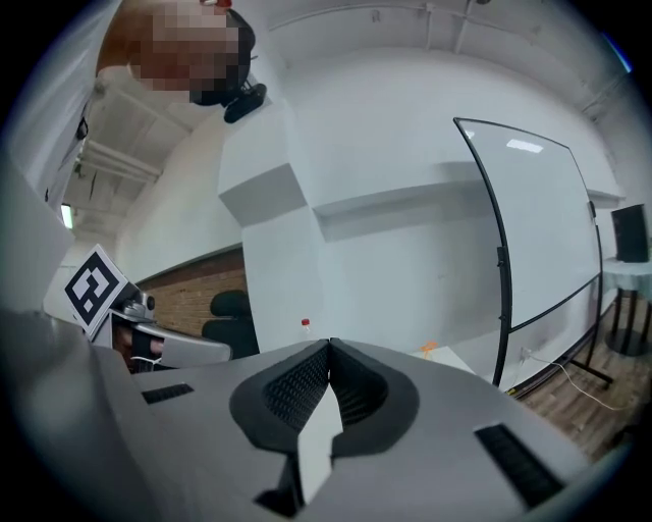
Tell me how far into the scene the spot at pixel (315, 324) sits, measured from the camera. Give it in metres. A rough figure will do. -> 0.61 m
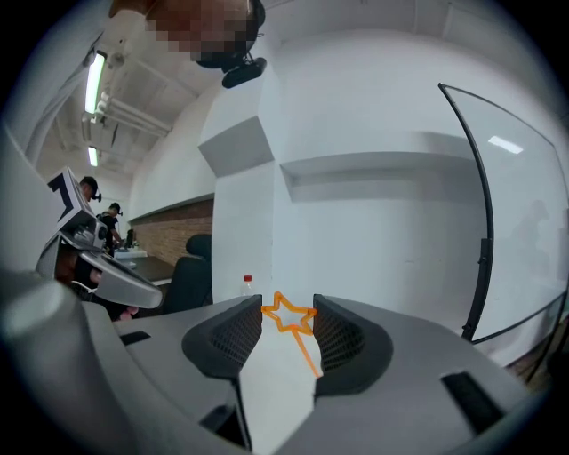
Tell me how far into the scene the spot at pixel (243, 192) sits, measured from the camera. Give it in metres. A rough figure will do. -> 0.59 m
